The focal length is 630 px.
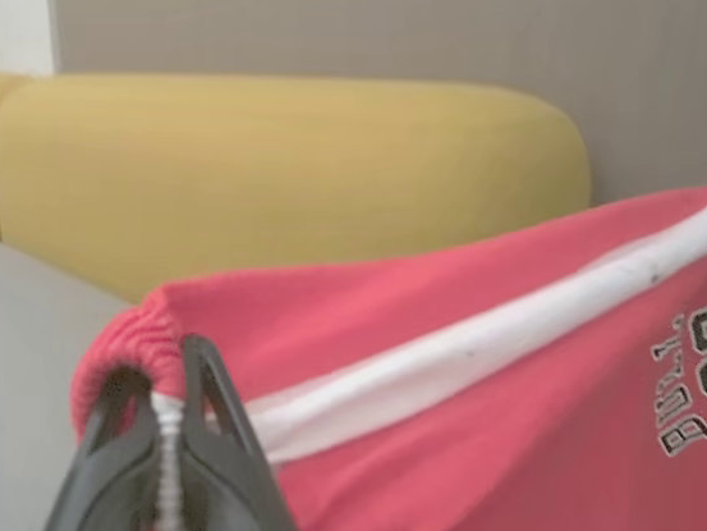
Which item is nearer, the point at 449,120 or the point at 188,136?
the point at 449,120

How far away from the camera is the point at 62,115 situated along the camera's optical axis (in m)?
1.10

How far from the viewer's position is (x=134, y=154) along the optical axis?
0.96 metres

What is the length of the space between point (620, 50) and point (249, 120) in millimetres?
439

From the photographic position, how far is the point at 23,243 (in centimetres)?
124.8

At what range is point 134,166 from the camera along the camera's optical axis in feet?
3.15

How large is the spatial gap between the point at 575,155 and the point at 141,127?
1.966 feet

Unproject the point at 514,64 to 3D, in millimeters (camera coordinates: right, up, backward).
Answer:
(200, 260, -922)

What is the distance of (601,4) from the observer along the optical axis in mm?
852

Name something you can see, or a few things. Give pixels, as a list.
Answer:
- waistband (500, 334)

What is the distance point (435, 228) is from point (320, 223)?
13.7 cm

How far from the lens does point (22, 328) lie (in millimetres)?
788

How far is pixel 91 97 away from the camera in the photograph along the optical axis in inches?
42.26

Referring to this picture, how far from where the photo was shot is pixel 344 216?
2.439 ft

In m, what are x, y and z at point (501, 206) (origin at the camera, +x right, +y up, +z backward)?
(0.144, 0.058, -0.710)

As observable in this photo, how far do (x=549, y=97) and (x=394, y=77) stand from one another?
0.757 feet

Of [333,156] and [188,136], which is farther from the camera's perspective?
[188,136]
